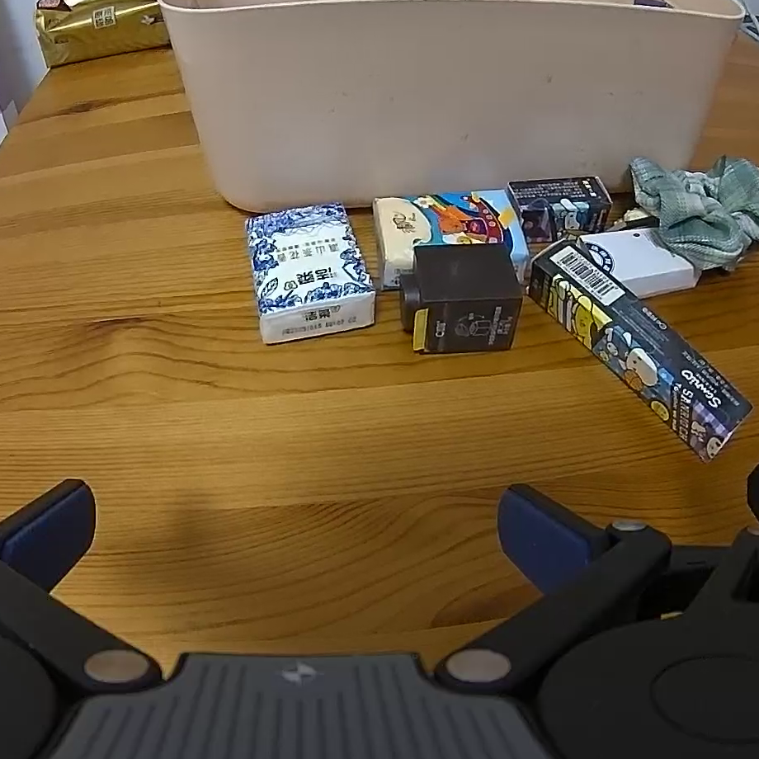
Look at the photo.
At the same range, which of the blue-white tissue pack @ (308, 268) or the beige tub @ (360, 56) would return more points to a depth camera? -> The beige tub.
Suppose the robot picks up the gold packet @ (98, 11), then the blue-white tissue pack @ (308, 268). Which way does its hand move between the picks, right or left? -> Right.
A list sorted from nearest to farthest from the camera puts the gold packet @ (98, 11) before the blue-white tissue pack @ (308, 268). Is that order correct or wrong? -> Wrong.
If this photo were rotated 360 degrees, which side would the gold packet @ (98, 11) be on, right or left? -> Left.
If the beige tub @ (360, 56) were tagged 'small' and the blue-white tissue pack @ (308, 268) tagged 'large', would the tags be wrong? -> Yes.
